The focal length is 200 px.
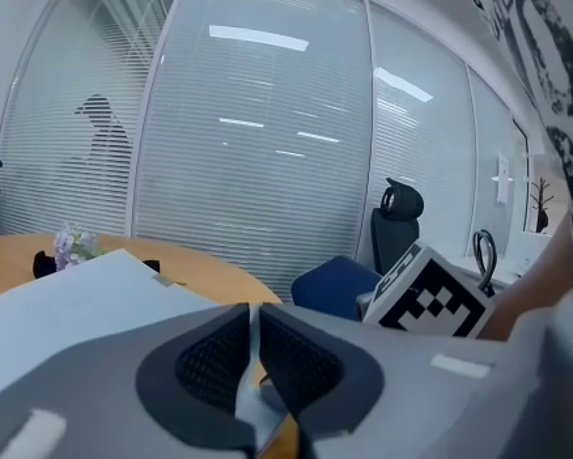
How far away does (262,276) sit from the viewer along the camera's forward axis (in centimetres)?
90.6

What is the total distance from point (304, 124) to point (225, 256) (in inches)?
27.59

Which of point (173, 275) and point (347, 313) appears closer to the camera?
point (173, 275)

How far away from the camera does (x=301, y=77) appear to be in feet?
2.582

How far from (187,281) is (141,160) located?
60.1 cm

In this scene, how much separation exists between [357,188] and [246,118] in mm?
628

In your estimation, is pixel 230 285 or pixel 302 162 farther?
pixel 302 162

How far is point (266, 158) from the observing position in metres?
0.817

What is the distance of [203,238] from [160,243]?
0.609 ft

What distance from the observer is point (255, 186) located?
827 millimetres

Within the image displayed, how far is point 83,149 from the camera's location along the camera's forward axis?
0.570 m

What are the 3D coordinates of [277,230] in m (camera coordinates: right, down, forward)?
(-0.038, 0.006, 0.888)

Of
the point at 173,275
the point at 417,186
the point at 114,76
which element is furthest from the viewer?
the point at 417,186

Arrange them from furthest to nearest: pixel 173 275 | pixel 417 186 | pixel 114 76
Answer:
pixel 417 186 > pixel 114 76 > pixel 173 275

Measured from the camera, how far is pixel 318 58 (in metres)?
0.788

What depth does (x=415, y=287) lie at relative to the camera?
11.0 cm

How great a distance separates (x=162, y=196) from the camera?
0.730 metres

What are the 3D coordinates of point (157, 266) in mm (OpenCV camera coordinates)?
(-347, 108, 467)

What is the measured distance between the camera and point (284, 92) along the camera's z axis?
0.780 m

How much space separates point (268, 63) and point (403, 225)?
1.001 m

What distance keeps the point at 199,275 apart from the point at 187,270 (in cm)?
4.7

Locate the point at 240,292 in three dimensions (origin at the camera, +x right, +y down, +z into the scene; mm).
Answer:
(-116, 164, 492)
